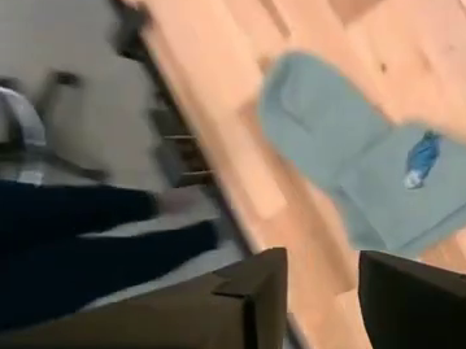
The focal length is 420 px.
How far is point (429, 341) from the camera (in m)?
0.072
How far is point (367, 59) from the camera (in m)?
0.371
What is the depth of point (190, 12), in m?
0.439
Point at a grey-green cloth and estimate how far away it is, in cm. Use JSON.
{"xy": [379, 155], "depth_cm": 37.3}
